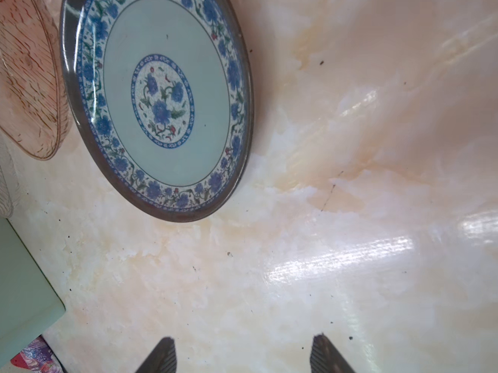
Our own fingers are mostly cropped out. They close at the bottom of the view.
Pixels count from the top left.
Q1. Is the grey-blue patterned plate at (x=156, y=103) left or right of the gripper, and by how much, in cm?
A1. left 6 centimetres

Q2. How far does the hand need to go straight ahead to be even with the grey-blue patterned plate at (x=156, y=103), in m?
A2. 0.12 metres

